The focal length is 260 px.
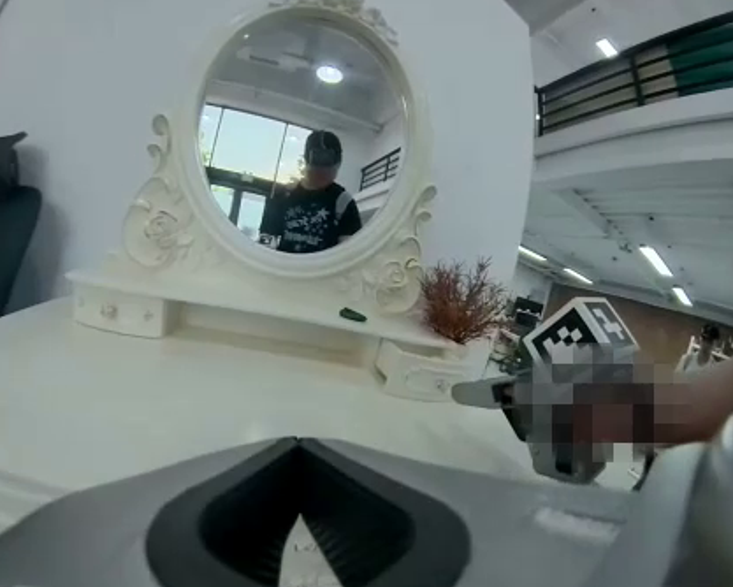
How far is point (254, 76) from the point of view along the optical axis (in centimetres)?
44.9

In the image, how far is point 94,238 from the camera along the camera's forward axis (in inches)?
15.61

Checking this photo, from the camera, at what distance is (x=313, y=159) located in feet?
1.760

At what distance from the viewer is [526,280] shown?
12.670 ft

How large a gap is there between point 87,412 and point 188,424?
108 millimetres

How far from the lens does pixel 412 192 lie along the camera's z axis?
0.586m

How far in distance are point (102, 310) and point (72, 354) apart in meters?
0.107

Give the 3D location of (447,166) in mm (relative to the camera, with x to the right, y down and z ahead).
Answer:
(214, -319, 657)

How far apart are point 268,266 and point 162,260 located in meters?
0.213

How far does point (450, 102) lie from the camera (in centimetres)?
63.6

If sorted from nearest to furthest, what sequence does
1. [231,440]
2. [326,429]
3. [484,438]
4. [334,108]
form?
[231,440] < [326,429] < [484,438] < [334,108]

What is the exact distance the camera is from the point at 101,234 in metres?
0.402

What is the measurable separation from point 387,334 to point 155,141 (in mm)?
579

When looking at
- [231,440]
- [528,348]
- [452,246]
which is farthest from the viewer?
[452,246]

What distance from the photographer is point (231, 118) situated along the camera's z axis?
0.450m

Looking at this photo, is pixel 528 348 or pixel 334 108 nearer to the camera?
pixel 528 348

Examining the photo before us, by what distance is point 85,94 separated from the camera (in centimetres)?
31.9

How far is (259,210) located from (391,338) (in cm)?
36.9

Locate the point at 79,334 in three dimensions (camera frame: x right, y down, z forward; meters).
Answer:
(-0.431, 0.062, 0.254)

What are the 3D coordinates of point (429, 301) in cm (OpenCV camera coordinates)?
(14.7, 1.8, 62.9)

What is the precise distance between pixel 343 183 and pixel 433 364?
41.2cm

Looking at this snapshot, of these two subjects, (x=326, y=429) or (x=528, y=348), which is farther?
(x=326, y=429)

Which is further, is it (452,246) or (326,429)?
(452,246)
